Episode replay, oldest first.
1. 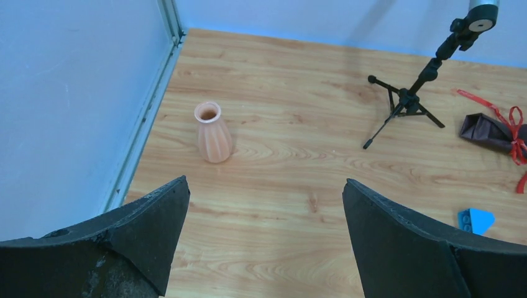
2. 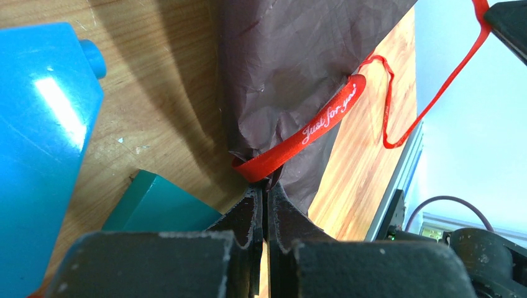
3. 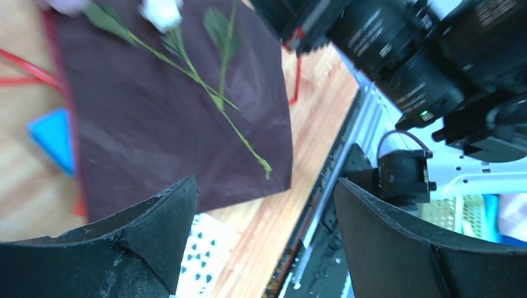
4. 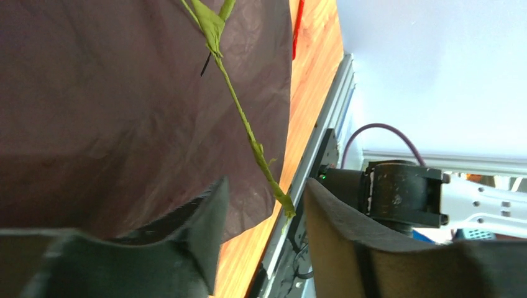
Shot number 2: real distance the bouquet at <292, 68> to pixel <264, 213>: 6.2 centimeters.
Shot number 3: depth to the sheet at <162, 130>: 28.2 centimeters.
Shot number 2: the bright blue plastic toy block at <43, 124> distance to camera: 5.3 centimeters.
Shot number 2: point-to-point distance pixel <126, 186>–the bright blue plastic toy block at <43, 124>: 5.0 centimeters.
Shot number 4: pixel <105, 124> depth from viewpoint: 11.4 centimeters.
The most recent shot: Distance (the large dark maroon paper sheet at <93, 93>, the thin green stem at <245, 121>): 10.2 centimeters.
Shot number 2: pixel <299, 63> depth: 11.8 centimeters.
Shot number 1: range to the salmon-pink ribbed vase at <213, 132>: 41.4 centimeters.
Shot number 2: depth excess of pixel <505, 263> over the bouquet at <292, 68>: 17.9 centimeters.
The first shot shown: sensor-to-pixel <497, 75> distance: 65.2 centimeters.
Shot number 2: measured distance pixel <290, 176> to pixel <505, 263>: 30.9 centimeters.
